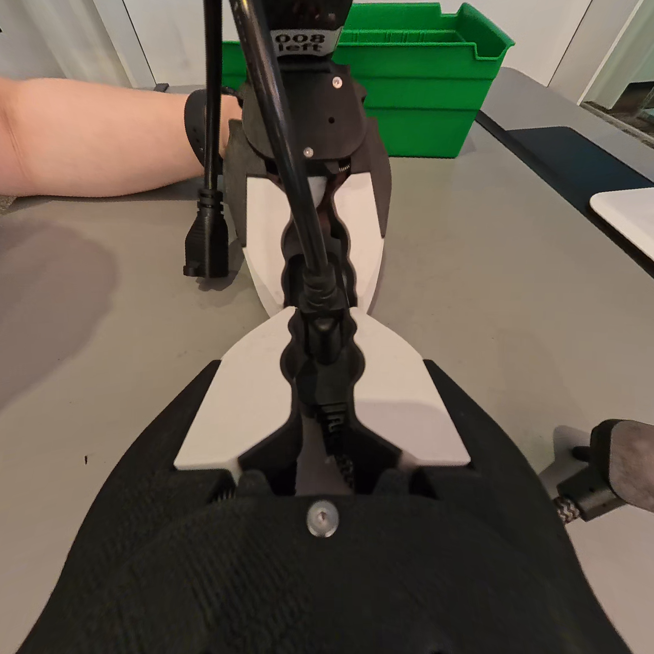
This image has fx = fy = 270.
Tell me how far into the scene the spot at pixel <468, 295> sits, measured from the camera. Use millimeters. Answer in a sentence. From the viewpoint of this photo, the spot at pixel <468, 295> is 217 millimeters away.
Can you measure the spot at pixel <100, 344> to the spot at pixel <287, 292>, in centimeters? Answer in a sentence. Measured in 3D, the distance from the spot at pixel <100, 344> to the spot at pixel <287, 292> is 13.9 centimeters.
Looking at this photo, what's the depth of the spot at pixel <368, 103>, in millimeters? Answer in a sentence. Relative to the camera, the spot at pixel <368, 103> sits at a depth of 294 millimeters.
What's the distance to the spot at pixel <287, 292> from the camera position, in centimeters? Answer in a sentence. Looking through the camera, the spot at pixel <287, 292> is about 17.9 centimeters away.
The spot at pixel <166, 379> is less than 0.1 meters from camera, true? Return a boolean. False
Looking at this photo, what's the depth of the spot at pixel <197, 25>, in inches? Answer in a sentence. The z-distance from the camera to the spot at pixel <197, 25> is 76.4 inches.
